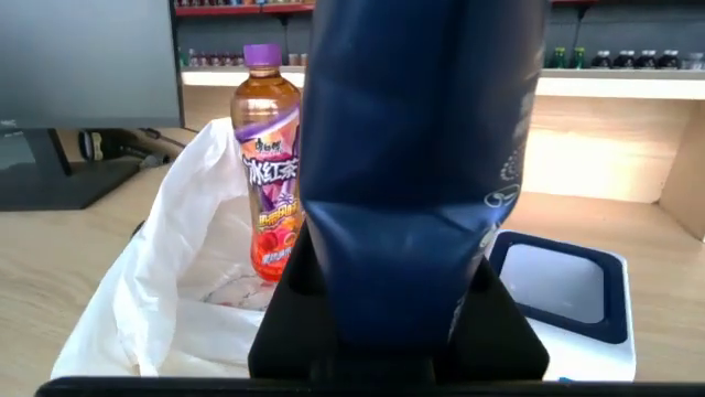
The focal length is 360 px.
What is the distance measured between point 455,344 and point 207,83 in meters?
0.549

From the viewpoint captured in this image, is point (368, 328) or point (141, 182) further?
point (141, 182)

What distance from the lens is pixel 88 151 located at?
2.334 feet

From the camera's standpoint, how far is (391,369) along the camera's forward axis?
0.063m

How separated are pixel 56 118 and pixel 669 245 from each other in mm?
870

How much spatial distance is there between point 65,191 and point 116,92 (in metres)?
0.189

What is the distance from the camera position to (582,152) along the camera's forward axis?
51.1 cm

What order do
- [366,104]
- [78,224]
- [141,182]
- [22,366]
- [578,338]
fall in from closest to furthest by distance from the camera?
[366,104] → [578,338] → [22,366] → [78,224] → [141,182]

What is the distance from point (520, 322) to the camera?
0.239ft

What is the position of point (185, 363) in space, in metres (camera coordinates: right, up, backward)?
(-0.117, -0.117, -0.253)

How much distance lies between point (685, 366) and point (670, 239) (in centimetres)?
23.0

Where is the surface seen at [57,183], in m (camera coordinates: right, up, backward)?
(-0.504, 0.021, -0.617)

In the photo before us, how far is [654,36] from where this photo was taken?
151.4 centimetres

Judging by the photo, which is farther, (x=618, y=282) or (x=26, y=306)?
(x=26, y=306)

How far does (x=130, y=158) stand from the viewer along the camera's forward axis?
73.3cm

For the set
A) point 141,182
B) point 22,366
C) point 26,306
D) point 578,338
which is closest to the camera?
point 578,338

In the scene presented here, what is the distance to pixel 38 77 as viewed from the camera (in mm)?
531

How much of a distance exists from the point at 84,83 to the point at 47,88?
2.06 inches

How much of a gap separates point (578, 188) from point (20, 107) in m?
0.847

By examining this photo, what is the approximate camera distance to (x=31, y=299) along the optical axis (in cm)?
35.0

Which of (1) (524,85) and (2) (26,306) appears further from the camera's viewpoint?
(2) (26,306)

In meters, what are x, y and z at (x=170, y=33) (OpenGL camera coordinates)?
(-0.260, 0.232, -0.516)

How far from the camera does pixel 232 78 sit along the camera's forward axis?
50.2cm
